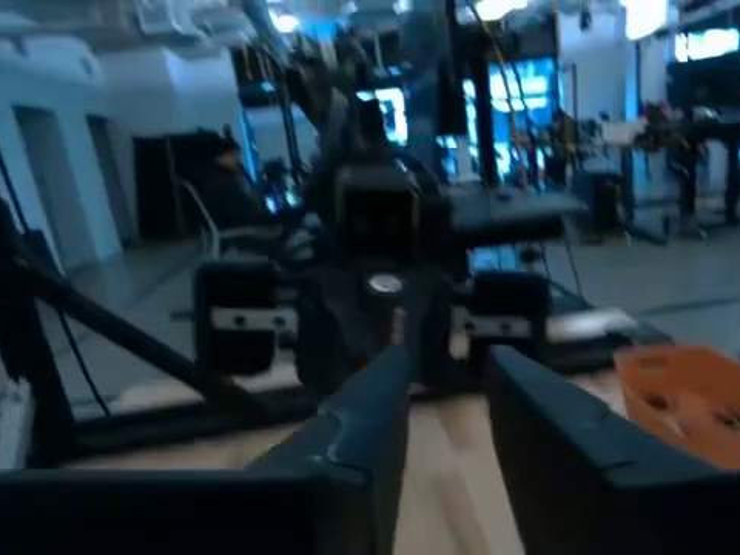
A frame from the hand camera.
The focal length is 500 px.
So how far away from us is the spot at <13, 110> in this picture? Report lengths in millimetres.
4738 mm.
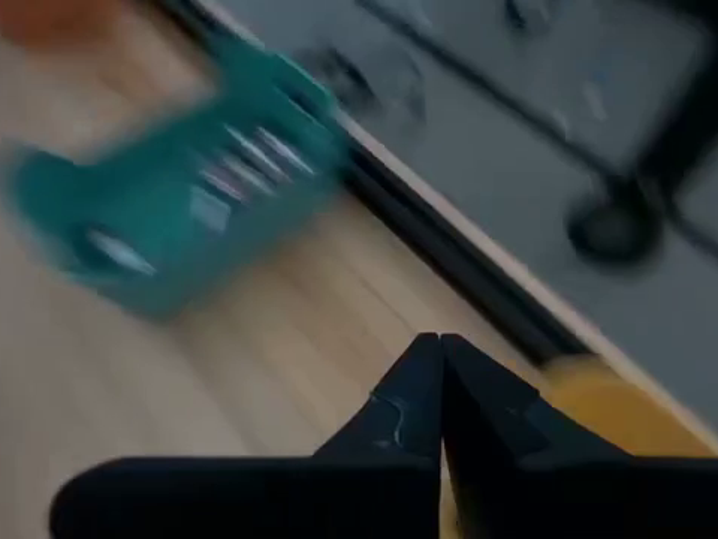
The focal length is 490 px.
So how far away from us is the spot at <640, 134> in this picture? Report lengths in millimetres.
1403 mm.
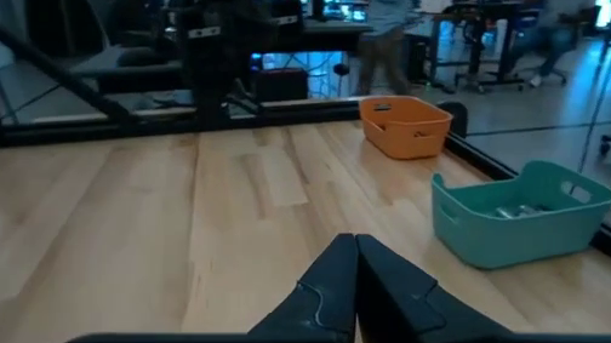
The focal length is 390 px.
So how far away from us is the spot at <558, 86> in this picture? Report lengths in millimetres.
4748 mm.
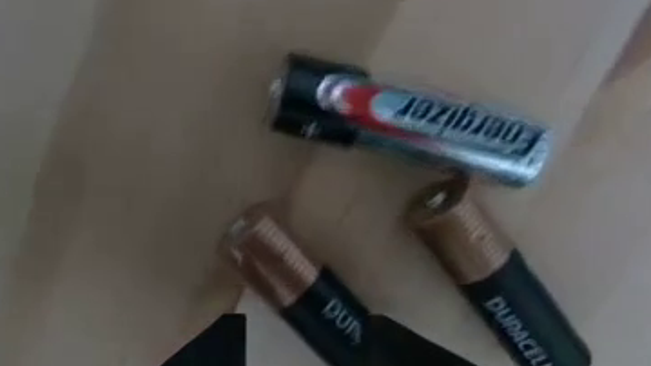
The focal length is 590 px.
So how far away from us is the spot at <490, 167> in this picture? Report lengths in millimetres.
111 mm.
